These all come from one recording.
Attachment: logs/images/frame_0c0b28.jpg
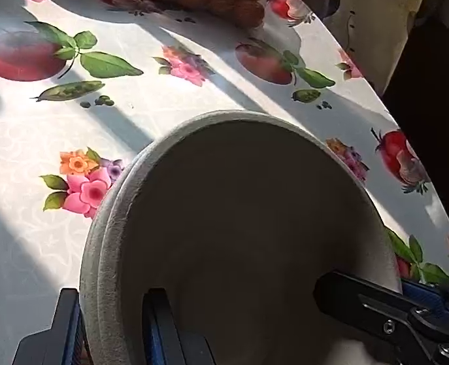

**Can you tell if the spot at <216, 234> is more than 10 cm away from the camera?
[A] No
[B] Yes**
[B] Yes

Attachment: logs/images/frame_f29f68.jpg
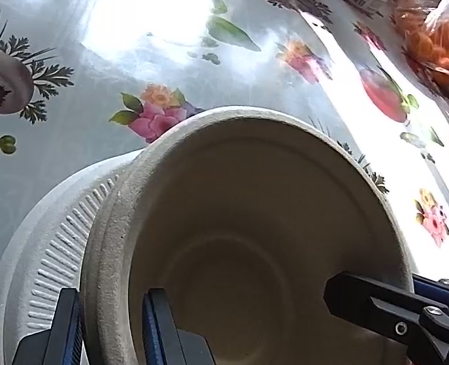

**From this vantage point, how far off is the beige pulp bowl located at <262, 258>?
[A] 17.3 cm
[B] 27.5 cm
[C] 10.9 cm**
[A] 17.3 cm

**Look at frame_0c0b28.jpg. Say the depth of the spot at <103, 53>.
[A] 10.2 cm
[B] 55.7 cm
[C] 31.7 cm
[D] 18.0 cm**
[C] 31.7 cm

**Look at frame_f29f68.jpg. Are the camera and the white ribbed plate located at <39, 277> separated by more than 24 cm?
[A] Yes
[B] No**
[B] No

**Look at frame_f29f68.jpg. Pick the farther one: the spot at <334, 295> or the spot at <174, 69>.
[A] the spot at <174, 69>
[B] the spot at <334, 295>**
[A] the spot at <174, 69>

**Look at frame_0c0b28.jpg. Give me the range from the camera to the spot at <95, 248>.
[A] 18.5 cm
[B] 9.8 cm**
[B] 9.8 cm

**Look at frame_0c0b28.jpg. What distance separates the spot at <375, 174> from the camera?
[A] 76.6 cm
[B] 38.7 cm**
[B] 38.7 cm

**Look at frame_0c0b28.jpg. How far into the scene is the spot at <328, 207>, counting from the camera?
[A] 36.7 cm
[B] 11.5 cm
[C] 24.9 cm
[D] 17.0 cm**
[D] 17.0 cm

